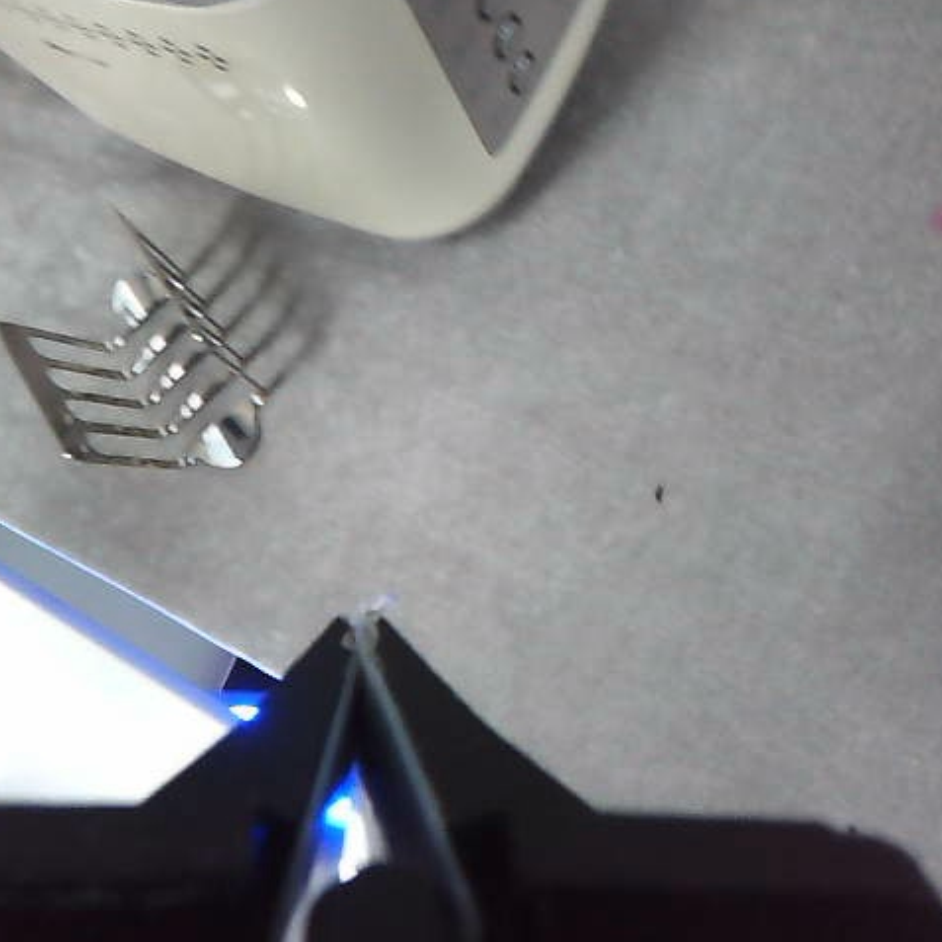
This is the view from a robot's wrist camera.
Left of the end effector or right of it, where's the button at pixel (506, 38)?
Right
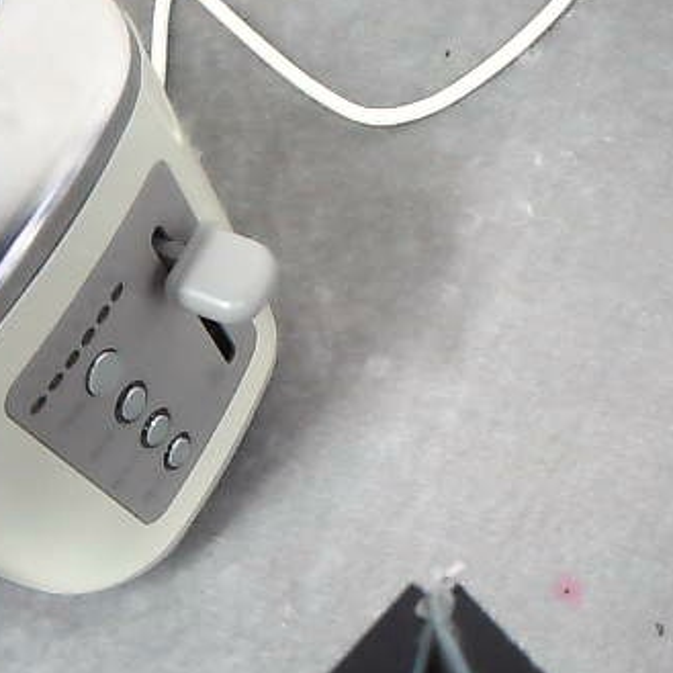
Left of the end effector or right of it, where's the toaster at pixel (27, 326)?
Left
